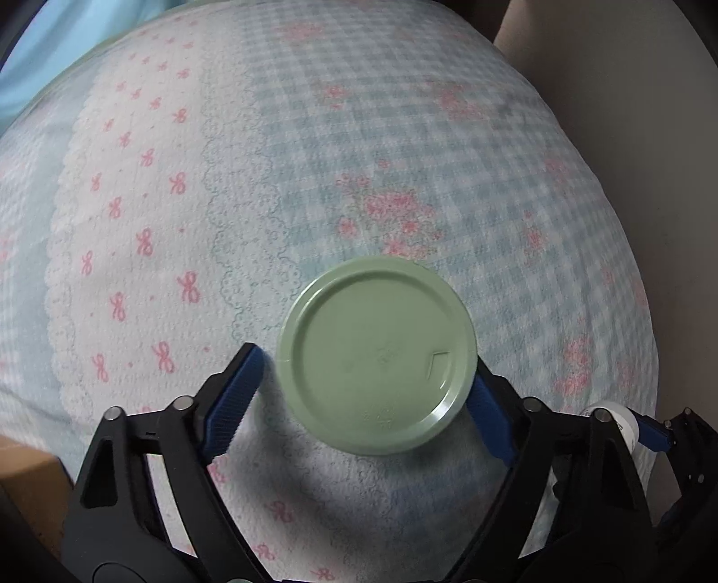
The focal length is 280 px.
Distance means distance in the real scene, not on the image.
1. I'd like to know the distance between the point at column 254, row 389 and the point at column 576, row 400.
18.5 centimetres.
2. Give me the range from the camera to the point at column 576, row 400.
12.1 centimetres.
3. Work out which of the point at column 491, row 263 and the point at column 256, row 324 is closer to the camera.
The point at column 256, row 324.
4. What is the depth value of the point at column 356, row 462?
10.3 centimetres.
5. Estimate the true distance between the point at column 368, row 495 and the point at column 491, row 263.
13.2 centimetres.
